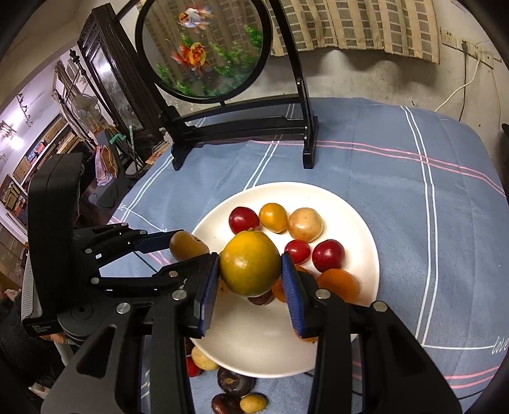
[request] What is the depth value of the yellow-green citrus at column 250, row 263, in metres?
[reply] 0.10
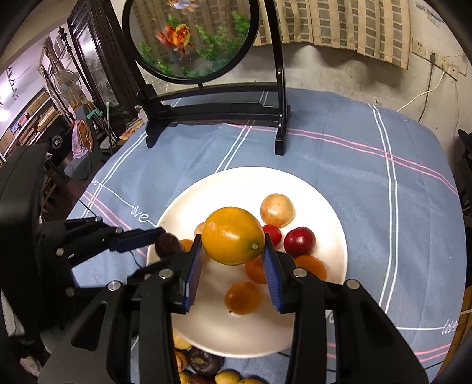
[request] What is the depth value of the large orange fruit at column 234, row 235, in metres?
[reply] 0.09
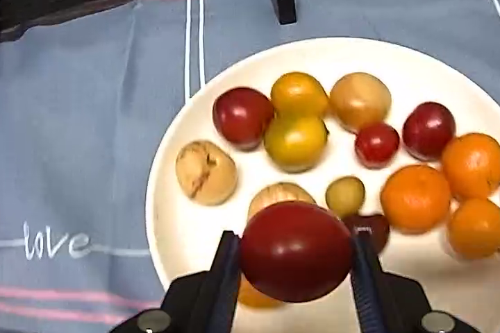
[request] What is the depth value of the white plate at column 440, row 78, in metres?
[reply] 0.31
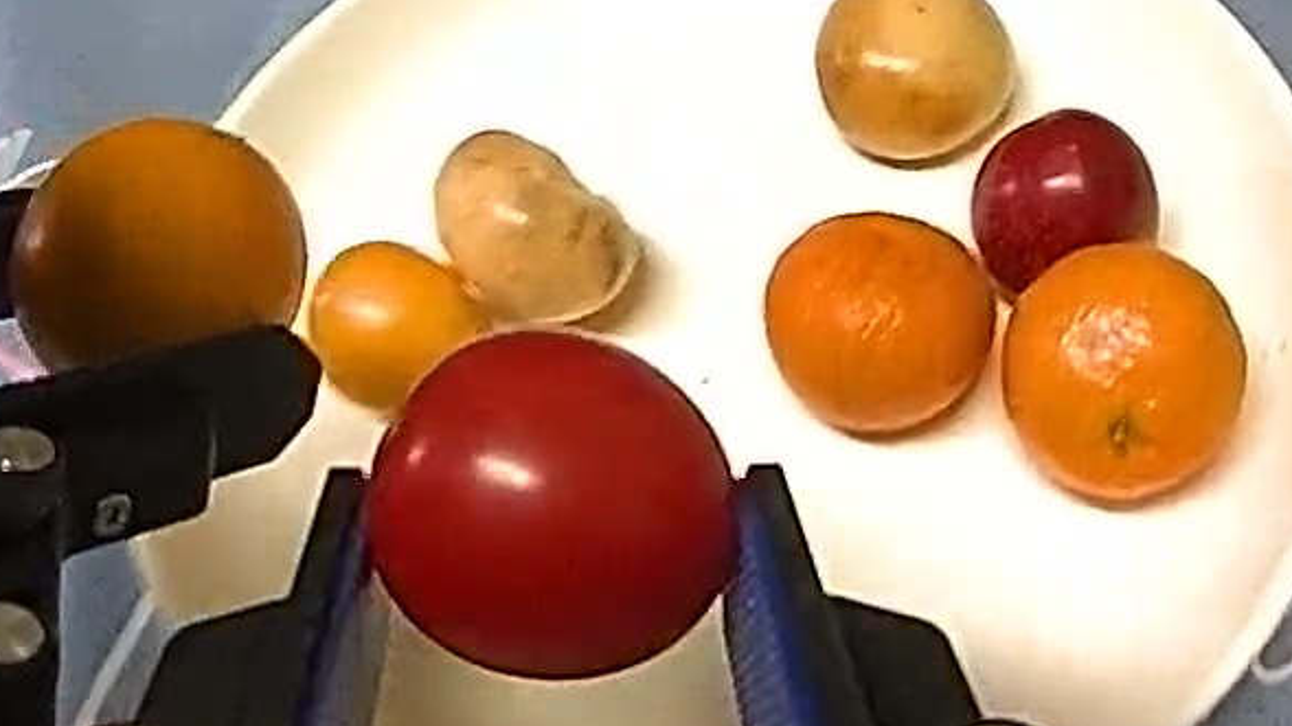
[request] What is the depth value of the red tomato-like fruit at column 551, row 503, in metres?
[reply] 0.10
